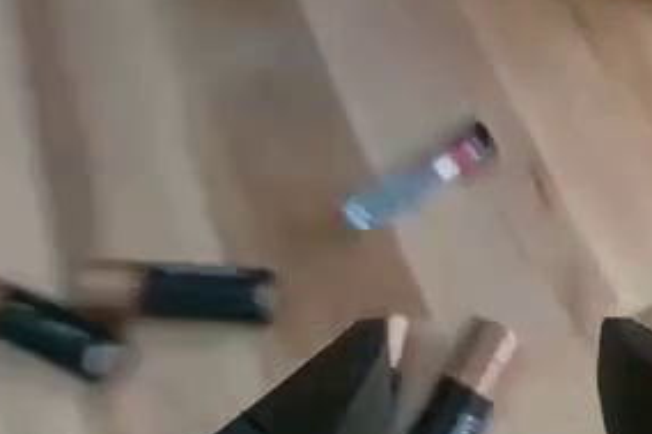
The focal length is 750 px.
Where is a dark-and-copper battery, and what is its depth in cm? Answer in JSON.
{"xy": [127, 290], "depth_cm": 18.2}
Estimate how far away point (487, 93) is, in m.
0.21
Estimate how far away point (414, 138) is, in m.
0.20
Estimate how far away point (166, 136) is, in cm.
21.0
